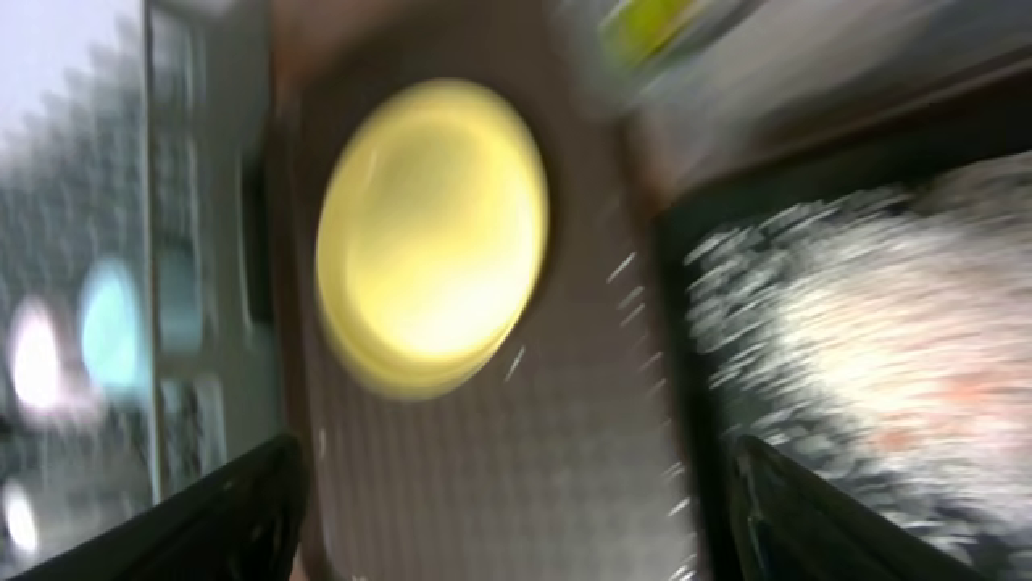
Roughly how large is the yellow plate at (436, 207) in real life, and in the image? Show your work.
Real size ≈ 21.0 cm
Opposite edges: (400, 396), (463, 81)
Size in the image = sqrt((463 - 400)^2 + (396 - 81)^2) = 321 px
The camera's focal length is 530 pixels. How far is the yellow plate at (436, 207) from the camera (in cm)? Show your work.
Depth = focal length * real size / size in the image = 530 * 21.0 / 321 = 34.7 cm
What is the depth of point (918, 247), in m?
0.208
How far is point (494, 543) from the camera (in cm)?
30.4
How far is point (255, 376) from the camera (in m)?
0.398
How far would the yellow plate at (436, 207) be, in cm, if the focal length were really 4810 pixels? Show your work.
Depth = focal length * real size / size in the image = 4810 * 21.0 / 321 = 314.7 cm
